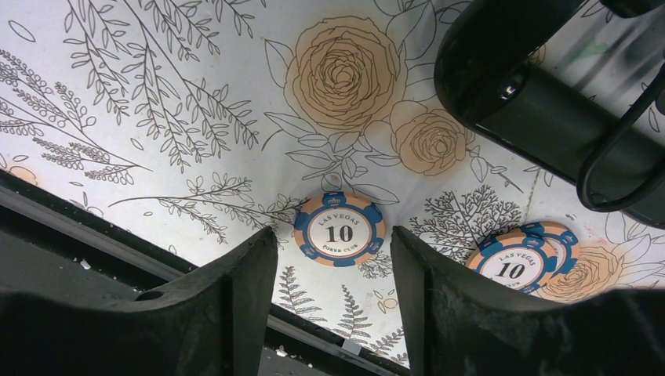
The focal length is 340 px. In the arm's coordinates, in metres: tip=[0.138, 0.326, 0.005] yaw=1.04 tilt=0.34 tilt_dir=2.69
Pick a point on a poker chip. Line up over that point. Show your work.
Poker chip: at (340, 225)
Going straight down, the gripper lands at: (333, 233)
Offset right in the image: about 0.003 m
Offset up in the image: about 0.005 m
Image right, in the arm's axes = (cos(yaw), sin(yaw)) = (cos(1.04), sin(1.04)) = (0.506, 0.862)
Image up, in the arm's axes = (-sin(yaw), cos(yaw)) = (-0.862, 0.506)
Move = offset right * image right + offset up * image up = 0.003 * (0.506, 0.862) + 0.005 * (-0.862, 0.506) = (-0.003, 0.005) m
Target = tip + move = (0.138, 0.326) + (-0.003, 0.005) = (0.135, 0.331) m
Distance to move = sqrt((-0.003)^2 + 0.005^2) = 0.006 m
Lined up already (within 0.02 m)? 0.006 < 0.02, so yes
